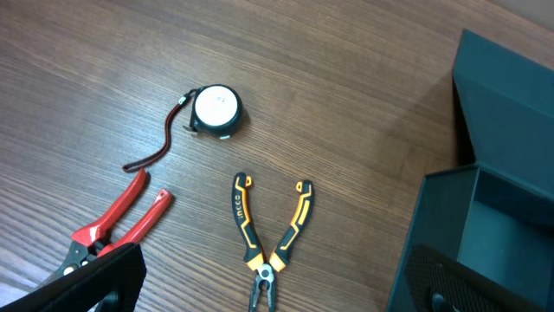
Starting at the orange-and-black pliers at (254,259) and applying the offset to the red pliers at (91,245) twice, on which side of the red pliers at (91,245) do you land, left or right?
=> left
To slide the red pliers at (91,245) toward the centre of the photo, which side of it should you push on, right or left?
=> left
